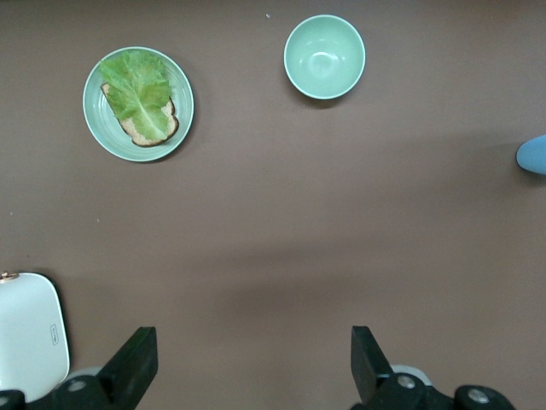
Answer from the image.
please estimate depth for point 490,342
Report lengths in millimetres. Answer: 653 mm
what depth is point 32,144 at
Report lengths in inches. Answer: 24.4 in
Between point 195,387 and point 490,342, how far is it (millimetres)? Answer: 602 mm
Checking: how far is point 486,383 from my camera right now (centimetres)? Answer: 66.3 cm
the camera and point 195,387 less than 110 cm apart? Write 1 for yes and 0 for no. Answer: 1
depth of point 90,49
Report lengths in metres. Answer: 0.600 m
